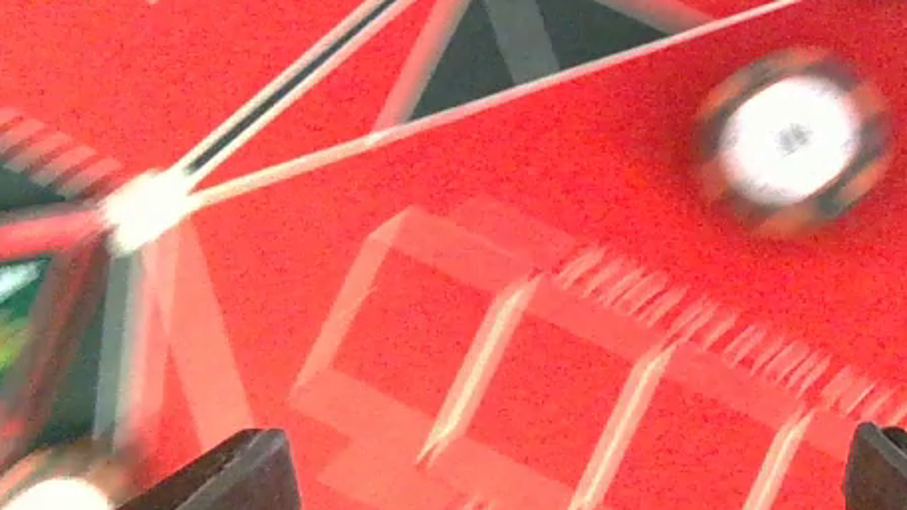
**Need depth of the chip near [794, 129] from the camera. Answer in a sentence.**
The depth at the chip near [794, 129] is 0.174m.

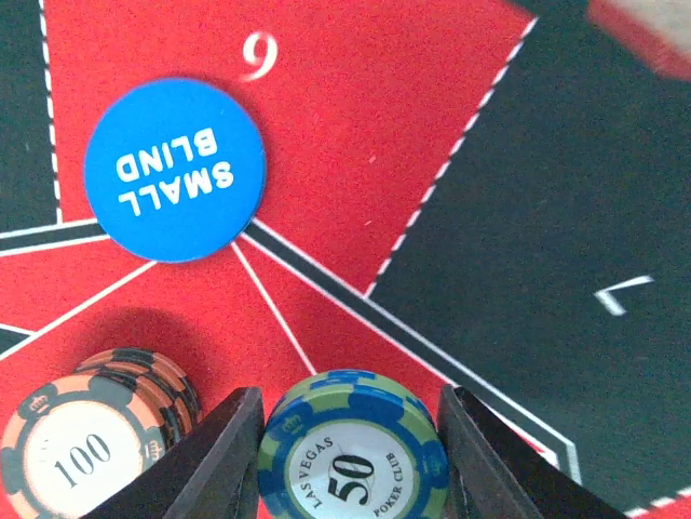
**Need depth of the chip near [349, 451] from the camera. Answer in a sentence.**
The depth at the chip near [349, 451] is 0.083m.

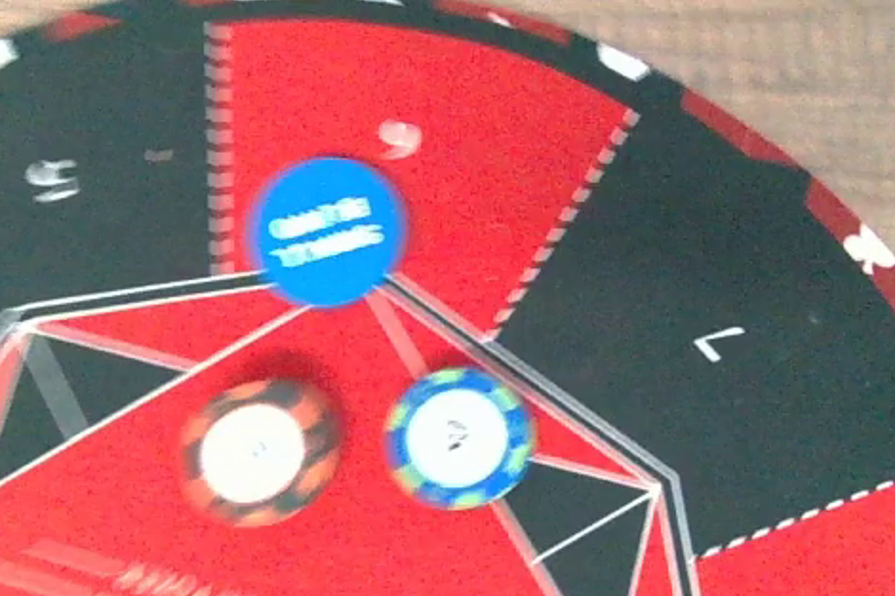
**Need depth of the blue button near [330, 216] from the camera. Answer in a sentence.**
The depth at the blue button near [330, 216] is 0.240m.

